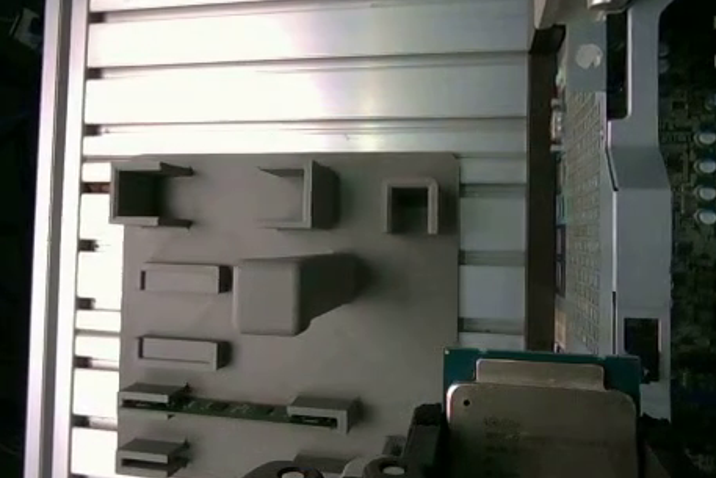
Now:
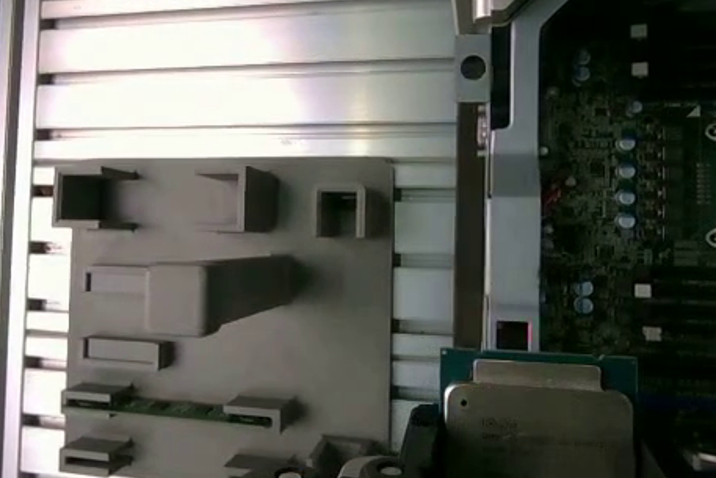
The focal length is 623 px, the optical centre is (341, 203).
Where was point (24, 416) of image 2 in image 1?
[73, 416]
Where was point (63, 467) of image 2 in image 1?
[119, 469]
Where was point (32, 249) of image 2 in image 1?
[80, 247]
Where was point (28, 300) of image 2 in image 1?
[78, 298]
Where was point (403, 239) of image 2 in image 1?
[469, 235]
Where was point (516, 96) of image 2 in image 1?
[634, 85]
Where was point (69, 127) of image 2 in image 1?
[119, 123]
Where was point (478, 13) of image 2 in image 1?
out of view
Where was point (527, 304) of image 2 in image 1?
[657, 301]
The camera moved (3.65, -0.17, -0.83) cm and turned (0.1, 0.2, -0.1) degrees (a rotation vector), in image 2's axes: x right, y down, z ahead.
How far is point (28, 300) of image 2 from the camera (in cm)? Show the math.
Same point in image 1: (78, 298)
Lens distortion: small
Without the rotation = (78, 298) rotated by (-0.1, -0.2, 0.1) degrees = (75, 299)
Shift in x = 75 − 28 = 47 px
Pixels from centre = 75 − 341 = -266 px
Depth = (focal length × move right − pixels from centre × move ahead) / shift = (623 × 3.65 − (-266) × (-0.83)) / 47 = (2273.95 − 220.78) / 47 = 2053.17 / 47 = 43.7 cm
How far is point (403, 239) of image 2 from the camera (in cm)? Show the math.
Same point in image 1: (469, 235)
Lens distortion: small
Without the rotation = (469, 235) rotated by (-0.1, -0.2, 0.1) degrees = (467, 236)
Shift in x = 467 − 403 = 64 px
Pixels from centre = 467 − 341 = 126 px
Depth = (focal length × move right − pixels from centre × move ahead) / shift = (623 × 3.65 − 126 × (-0.83)) / 64 = (2273.95 − (-104.58)) / 64 = 2378.53 / 64 = 37.2 cm
